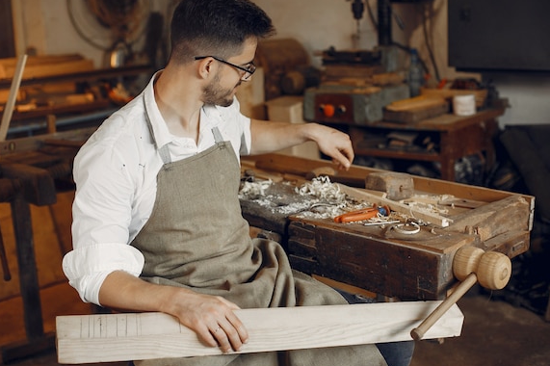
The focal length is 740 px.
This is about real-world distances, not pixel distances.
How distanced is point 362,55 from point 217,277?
99.4 inches

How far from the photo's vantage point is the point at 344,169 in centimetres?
311

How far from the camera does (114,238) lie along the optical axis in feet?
6.80

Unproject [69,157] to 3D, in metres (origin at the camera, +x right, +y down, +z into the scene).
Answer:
(-1.04, -0.13, 3.70)

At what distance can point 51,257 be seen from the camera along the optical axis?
15.5 feet

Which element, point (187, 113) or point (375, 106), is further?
point (375, 106)

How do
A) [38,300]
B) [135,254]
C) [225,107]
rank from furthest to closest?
[38,300], [225,107], [135,254]

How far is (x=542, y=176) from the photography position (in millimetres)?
4187

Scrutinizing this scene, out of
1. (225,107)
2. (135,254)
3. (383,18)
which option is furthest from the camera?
(383,18)

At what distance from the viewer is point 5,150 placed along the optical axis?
3637 mm

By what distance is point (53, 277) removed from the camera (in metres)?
4.73

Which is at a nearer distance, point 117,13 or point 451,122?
point 451,122

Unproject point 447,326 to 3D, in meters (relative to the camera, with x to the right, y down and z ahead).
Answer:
(0.49, 0.41, 2.11)

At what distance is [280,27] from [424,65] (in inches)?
51.4

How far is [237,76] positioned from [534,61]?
2.52 m

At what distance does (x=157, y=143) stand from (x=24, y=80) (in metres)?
3.29

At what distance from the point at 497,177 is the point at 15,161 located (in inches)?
108

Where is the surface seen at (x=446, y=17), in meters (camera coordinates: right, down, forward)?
(1.15, -1.10, 4.93)

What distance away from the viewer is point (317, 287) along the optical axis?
236 centimetres

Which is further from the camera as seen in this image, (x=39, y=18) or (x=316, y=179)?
(x=39, y=18)

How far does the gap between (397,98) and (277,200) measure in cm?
200

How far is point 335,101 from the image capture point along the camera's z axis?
4483mm

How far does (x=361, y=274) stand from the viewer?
2351 mm
